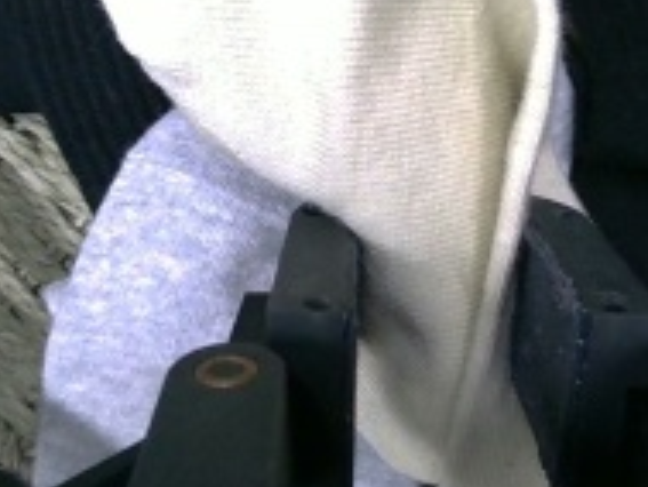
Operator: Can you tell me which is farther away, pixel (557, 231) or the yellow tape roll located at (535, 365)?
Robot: yellow tape roll not visible
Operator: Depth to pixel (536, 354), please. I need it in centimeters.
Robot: approx. 8.5 centimetres
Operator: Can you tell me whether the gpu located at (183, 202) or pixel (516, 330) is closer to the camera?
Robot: not in view
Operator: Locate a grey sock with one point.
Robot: (138, 262)
